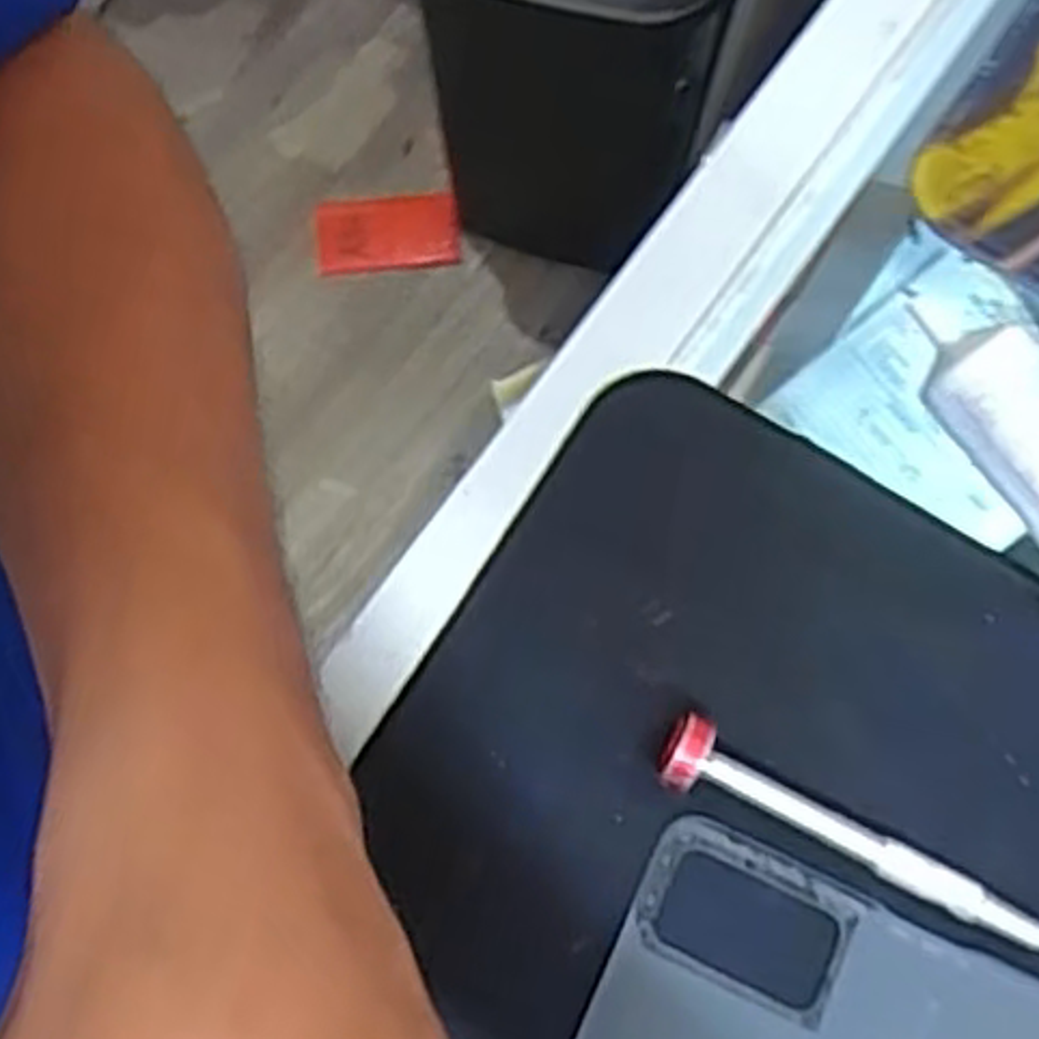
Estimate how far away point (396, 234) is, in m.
1.527
